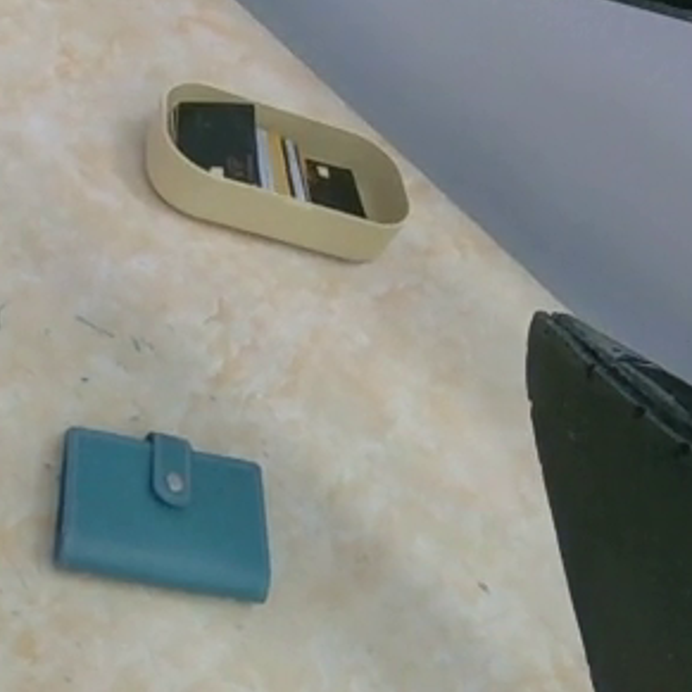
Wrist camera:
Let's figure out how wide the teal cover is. about 73mm
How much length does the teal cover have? about 104mm
